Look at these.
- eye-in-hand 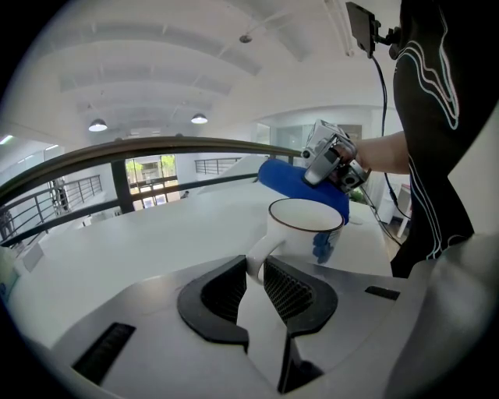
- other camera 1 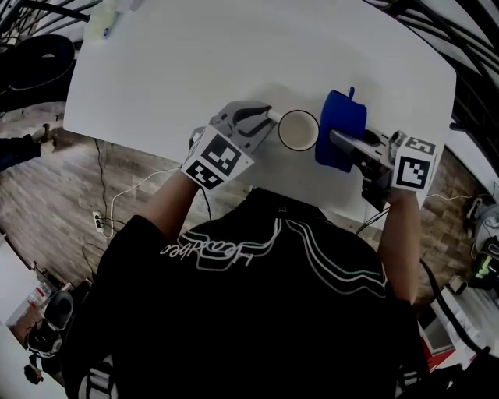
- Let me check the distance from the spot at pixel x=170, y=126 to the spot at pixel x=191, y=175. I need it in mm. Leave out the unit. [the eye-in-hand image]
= 3319
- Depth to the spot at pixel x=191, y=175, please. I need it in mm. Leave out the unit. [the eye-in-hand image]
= 7332
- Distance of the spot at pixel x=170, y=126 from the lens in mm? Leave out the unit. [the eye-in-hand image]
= 4875
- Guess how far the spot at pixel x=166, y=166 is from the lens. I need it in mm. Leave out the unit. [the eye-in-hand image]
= 6267
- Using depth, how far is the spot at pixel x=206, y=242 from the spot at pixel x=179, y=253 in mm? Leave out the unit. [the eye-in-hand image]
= 55
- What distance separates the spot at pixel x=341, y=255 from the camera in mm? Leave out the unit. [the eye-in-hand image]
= 182
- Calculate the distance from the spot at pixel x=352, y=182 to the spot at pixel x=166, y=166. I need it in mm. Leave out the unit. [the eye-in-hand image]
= 8483
